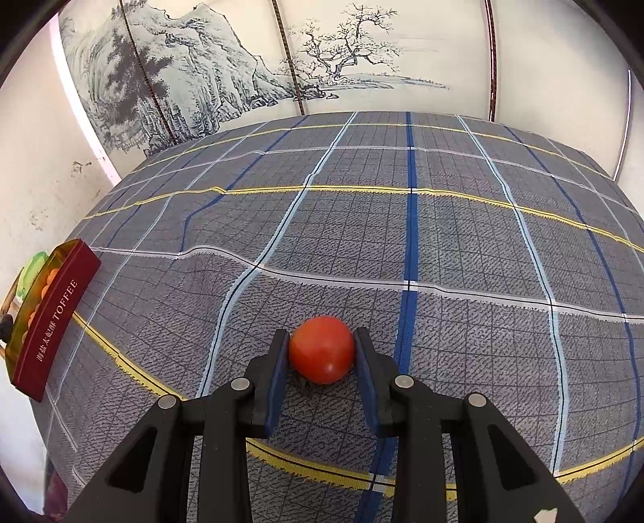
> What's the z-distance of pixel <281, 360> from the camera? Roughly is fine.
The camera is separated from pixel <281, 360> by 0.10 m.
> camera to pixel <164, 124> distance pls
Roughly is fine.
The camera is separated from pixel <164, 124> by 0.64 m.
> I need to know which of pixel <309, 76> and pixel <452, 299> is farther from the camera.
In this photo, of pixel <309, 76> and pixel <452, 299>, the more distant one is pixel <309, 76>.
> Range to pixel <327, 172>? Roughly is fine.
The image puts pixel <327, 172> at a depth of 0.26 m.
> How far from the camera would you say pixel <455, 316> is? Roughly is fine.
In this image, the depth of pixel <455, 316> is roughly 0.12 m.
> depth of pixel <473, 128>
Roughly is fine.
In this image, the depth of pixel <473, 128> is roughly 0.31 m.
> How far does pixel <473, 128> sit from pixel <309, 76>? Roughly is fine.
distance from pixel <309, 76> to pixel <473, 128> is roughly 0.42 m
